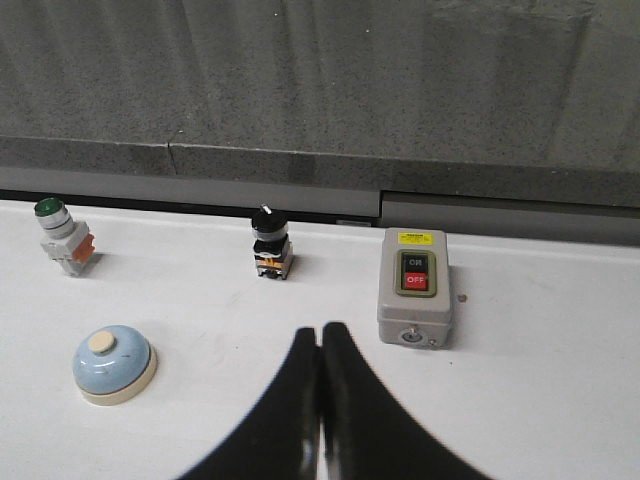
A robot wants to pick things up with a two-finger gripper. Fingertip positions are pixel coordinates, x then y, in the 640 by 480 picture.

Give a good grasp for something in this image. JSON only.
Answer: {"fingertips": [[64, 395], [163, 341]]}

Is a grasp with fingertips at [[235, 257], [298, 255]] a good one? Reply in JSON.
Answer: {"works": false, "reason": "misses"}

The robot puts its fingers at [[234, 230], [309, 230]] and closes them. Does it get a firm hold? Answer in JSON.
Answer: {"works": true}

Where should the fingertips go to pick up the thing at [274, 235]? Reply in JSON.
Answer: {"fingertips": [[242, 241], [299, 233]]}

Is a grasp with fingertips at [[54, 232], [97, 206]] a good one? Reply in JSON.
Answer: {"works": false, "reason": "finger_hits_object"}

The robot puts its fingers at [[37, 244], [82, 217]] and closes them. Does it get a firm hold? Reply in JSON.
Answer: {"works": true}

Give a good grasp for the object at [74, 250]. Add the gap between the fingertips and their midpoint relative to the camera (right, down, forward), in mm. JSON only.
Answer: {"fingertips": [[36, 244], [84, 218]], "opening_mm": 49, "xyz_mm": [-248, 3, 482]}

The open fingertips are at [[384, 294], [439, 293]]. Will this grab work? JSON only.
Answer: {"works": false, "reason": "too_narrow"}

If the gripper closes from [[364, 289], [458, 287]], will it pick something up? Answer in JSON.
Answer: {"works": true}

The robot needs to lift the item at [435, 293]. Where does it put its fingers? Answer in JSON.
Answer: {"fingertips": [[367, 286], [458, 293]]}

